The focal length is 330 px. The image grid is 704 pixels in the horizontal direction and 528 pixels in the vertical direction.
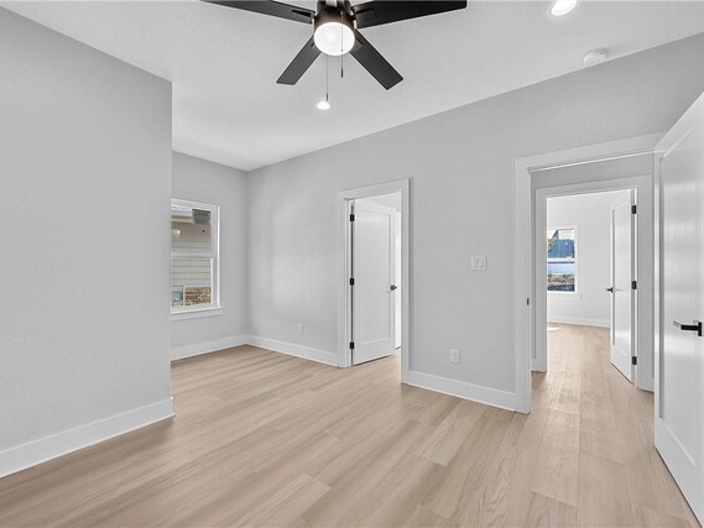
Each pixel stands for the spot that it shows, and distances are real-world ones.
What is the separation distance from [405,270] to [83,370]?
8.99ft

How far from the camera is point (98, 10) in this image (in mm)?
2023

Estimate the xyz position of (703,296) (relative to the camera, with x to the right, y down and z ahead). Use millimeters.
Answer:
(1607, 147, 1484)

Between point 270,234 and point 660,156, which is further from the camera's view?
point 270,234

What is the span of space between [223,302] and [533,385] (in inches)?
164

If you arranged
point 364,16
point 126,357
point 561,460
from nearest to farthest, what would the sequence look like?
1. point 364,16
2. point 561,460
3. point 126,357

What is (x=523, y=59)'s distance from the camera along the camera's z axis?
239 centimetres

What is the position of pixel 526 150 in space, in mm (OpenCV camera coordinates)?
(1467, -956, 2758)

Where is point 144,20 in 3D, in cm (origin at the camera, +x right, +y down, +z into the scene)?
(-129, -152, 209)

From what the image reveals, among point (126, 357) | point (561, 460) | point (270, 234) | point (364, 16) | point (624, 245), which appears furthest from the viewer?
point (270, 234)

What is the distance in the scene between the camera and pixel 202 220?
484 cm

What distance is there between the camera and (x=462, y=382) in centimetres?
309

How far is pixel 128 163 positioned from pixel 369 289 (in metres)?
2.85

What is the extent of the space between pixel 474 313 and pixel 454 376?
646 millimetres

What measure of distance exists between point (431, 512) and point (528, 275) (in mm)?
1895

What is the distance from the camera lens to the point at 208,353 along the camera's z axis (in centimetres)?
474

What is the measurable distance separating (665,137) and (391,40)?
1.80m

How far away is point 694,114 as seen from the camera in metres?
1.58

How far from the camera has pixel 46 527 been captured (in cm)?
161

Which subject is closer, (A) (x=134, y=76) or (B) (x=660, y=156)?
(B) (x=660, y=156)

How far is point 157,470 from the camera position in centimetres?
205

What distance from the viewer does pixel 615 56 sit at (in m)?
2.34
